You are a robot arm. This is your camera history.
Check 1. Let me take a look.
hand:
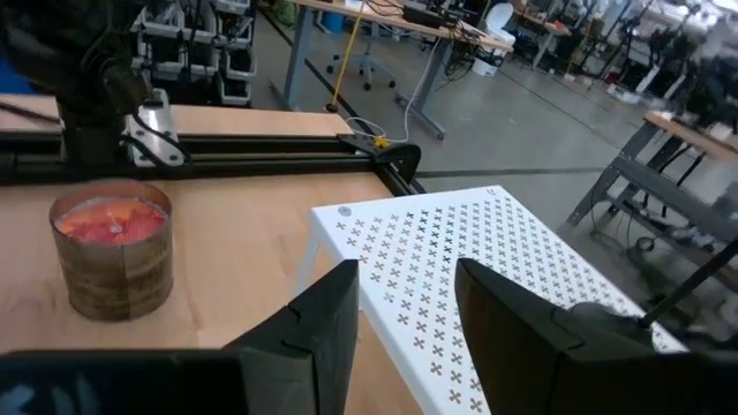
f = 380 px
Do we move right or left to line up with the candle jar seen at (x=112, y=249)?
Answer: left
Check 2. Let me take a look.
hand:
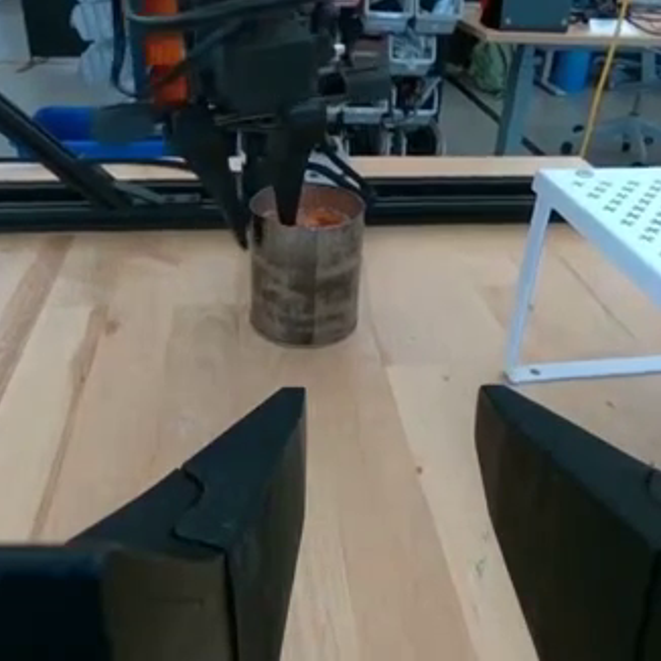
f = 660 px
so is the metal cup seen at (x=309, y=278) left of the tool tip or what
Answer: yes
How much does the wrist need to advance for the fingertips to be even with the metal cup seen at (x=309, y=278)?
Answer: 11.8 in
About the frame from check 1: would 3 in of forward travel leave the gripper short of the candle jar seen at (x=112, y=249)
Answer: yes
